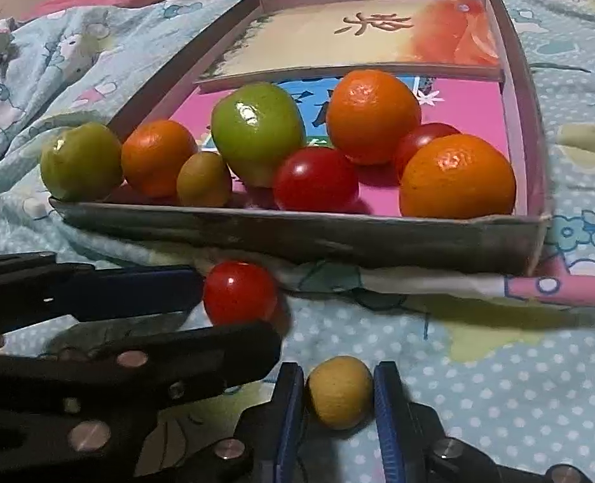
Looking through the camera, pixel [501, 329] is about 11.4 cm away.
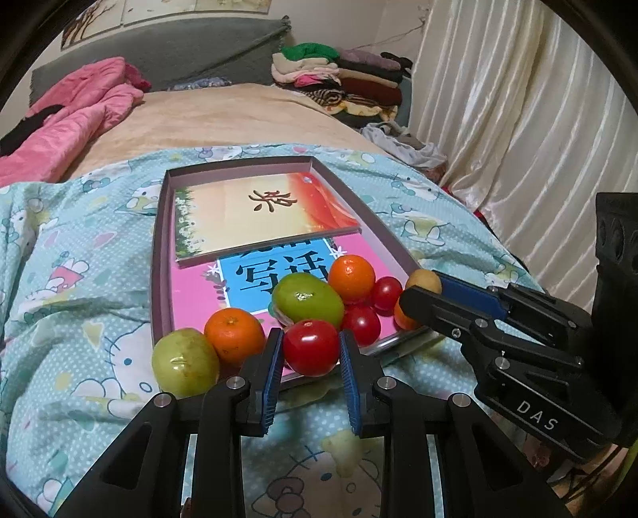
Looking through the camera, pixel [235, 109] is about 66.8 cm away.
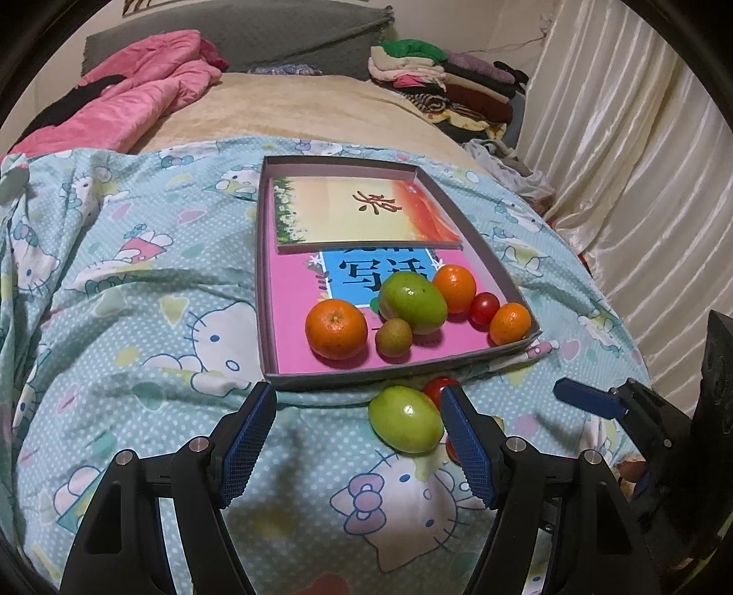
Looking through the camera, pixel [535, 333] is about 20.6 cm away.
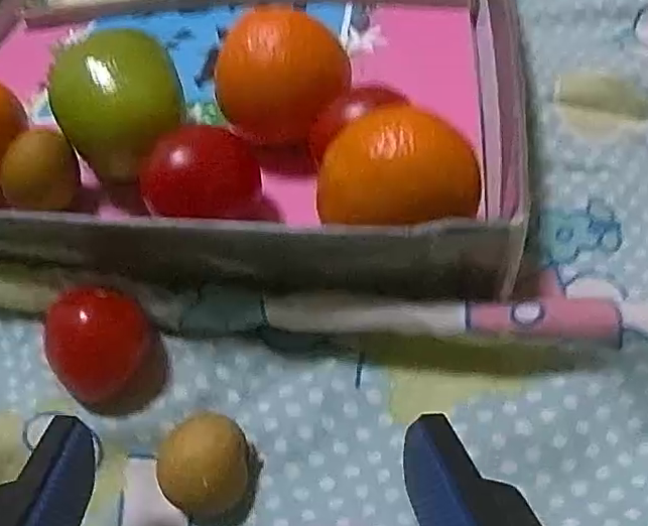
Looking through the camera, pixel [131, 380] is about 15.3 cm away.
